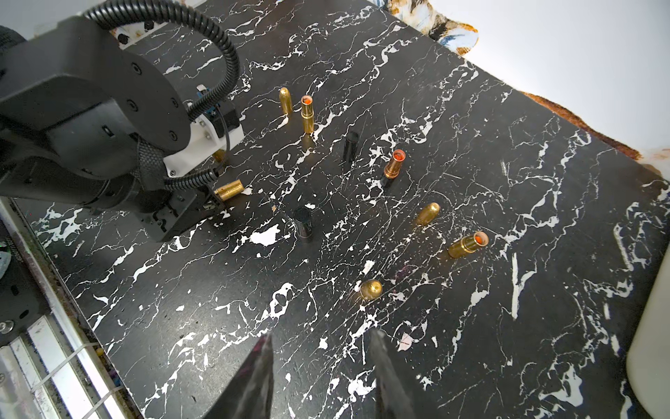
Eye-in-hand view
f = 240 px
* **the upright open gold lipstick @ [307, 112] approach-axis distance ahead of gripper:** 31.1 centimeters
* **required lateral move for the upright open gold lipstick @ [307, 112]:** Left
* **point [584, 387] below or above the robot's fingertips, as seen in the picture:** Below
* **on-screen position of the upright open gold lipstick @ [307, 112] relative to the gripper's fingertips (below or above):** Above
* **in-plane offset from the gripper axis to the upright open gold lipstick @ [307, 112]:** 2.9 centimeters to the left, 5.4 centimeters up
